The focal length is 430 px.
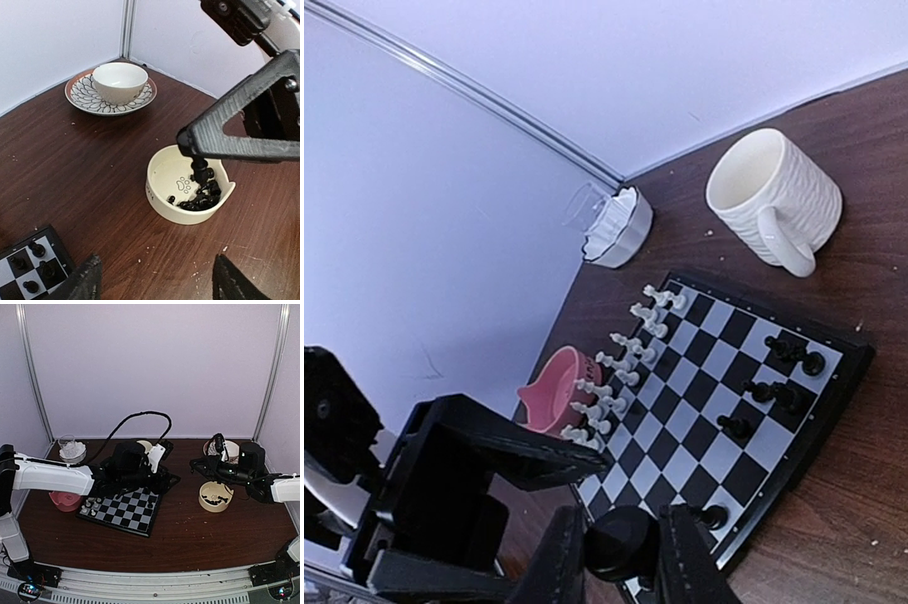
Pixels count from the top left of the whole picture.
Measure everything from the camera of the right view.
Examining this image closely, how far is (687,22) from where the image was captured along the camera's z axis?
17.34 inches

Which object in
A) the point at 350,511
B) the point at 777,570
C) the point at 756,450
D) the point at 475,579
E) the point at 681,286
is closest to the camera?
the point at 475,579

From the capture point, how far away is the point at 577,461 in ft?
0.549

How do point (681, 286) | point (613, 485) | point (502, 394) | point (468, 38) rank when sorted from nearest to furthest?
point (613, 485) → point (681, 286) → point (468, 38) → point (502, 394)

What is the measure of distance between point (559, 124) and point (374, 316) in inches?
19.89

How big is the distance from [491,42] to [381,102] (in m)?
0.254

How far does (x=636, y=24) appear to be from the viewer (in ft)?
1.566

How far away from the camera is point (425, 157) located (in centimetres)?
73.2

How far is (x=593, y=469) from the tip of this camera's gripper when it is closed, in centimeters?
8.0

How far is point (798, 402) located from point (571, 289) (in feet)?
1.890

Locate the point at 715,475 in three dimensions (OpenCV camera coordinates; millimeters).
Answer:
(83, 134, 301)

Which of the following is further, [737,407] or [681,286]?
[681,286]

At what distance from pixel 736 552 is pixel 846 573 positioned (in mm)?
82

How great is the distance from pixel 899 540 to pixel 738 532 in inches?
4.45

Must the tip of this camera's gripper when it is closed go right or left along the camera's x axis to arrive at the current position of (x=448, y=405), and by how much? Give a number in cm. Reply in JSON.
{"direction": "left", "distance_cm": 7.8}

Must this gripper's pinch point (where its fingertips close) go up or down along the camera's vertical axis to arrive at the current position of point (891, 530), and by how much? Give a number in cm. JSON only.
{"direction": "down", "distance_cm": 8.0}

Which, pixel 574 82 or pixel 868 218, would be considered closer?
pixel 868 218

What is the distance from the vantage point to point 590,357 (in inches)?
22.54

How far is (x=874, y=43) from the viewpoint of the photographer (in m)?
0.335

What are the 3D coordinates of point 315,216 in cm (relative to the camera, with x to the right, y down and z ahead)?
(-52.3, -15.1, 63.6)

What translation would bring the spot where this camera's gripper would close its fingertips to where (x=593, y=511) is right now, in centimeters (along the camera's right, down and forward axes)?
(-1.7, 16.1, 31.0)

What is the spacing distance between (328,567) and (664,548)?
922 mm

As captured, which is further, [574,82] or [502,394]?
[502,394]

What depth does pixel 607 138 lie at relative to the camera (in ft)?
2.544

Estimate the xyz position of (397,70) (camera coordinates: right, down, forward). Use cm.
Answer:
(-41.9, -46.2, 69.7)

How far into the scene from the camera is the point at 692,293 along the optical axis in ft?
1.453

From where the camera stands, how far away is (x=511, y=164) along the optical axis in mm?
813
